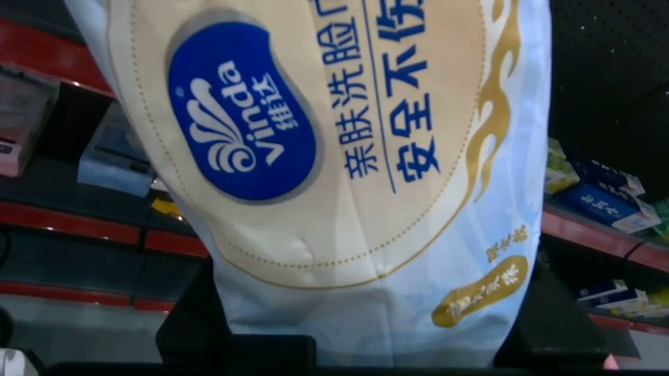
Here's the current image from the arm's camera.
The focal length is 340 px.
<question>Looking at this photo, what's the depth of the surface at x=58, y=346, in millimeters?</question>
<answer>872 mm</answer>
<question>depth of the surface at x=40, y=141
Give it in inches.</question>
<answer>24.3 in</answer>
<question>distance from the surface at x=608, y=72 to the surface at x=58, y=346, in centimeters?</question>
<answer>143.8 cm</answer>
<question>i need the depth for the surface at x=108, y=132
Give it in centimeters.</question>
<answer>64.2 cm</answer>
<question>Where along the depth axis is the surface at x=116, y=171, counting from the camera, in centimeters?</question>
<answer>62.5 cm</answer>
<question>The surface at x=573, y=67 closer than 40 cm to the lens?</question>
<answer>no</answer>
